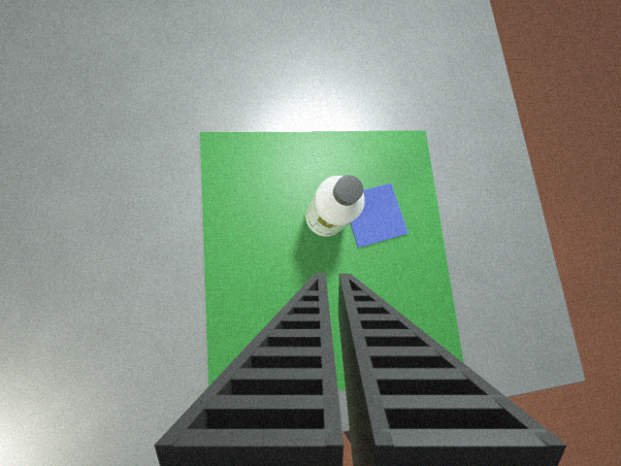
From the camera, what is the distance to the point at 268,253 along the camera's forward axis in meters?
0.437

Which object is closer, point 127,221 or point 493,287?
point 127,221

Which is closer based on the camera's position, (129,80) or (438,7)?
(129,80)

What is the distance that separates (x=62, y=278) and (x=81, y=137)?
0.603 feet

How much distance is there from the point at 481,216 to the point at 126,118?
532 millimetres

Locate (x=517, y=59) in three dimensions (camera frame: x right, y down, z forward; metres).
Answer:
(1.009, -0.844, 1.591)

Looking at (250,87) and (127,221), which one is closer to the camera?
(127,221)

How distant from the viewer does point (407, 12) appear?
552 mm

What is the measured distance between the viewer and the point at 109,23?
0.466 meters

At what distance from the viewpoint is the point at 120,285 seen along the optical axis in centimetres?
40.4

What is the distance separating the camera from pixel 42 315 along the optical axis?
38.5 centimetres

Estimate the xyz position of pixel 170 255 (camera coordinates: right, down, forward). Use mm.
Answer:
(-180, 29, 420)

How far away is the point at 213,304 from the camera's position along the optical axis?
41.5cm

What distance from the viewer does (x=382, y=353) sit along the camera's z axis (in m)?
0.062

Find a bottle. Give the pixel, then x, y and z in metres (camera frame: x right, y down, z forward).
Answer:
(335, 205), at (0.027, -0.030, 0.354)

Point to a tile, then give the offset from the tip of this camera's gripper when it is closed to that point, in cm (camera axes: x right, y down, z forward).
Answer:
(378, 216), offset (9.1, -4.2, 36.3)

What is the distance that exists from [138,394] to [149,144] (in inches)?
12.47

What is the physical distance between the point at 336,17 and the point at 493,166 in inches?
13.69

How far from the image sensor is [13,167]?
0.411 metres
